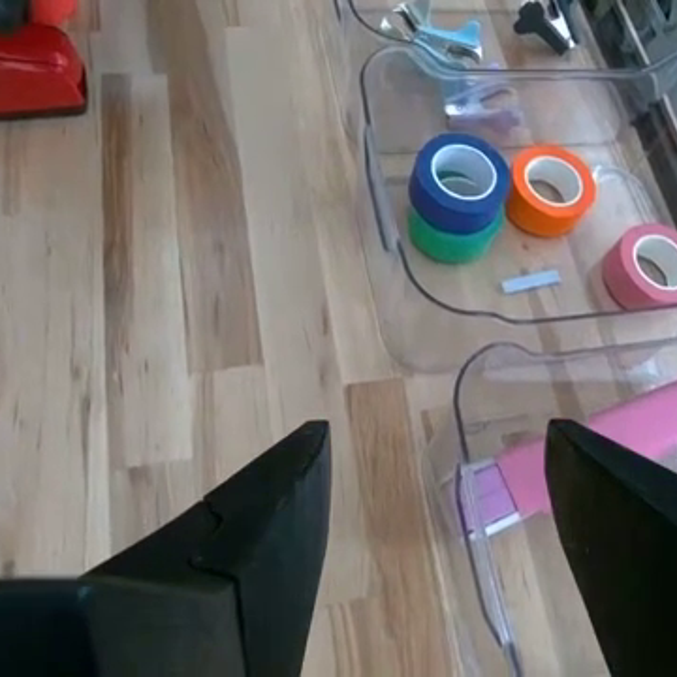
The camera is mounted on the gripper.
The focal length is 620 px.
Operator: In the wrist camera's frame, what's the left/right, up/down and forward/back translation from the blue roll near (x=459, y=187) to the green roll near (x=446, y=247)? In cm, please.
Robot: Left 0.8 centimeters, down 3.8 centimeters and forward 0.5 centimeters.
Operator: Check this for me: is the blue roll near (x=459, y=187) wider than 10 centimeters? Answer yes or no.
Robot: No.
